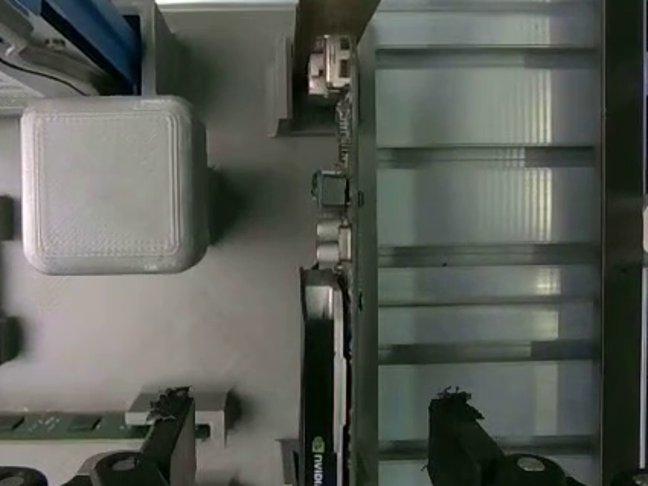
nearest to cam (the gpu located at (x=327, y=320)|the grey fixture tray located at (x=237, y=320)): the gpu
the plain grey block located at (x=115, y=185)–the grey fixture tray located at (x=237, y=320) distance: 149mm
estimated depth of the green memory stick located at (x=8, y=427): 209mm
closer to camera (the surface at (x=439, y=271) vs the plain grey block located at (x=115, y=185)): the plain grey block located at (x=115, y=185)
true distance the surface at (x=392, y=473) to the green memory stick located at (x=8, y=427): 150mm
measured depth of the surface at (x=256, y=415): 238mm
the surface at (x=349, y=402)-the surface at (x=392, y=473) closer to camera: the surface at (x=349, y=402)
